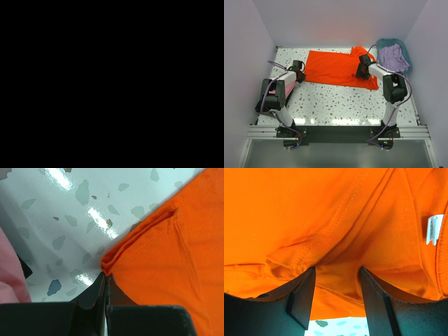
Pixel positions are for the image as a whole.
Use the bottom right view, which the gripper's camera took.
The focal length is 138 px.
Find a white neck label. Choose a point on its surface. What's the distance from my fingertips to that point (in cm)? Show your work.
Where the fingertips would meet: at (337, 270), depth ≈ 14.9 cm
White neck label: at (433, 229), depth ≈ 13.3 cm
Forward = object depth - fingertip depth = 13.3 - 14.9 = -1.6 cm
Right of the fingertips ≈ 9.4 cm
Down from the fingertips ≈ -4.2 cm
Total distance = √(forward² + right² + down²) = √((-1.6)² + 9.4² + (-4.2)²) = 10.4 cm
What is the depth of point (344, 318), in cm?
20.0
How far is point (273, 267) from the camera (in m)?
0.163
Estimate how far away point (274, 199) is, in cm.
13.9
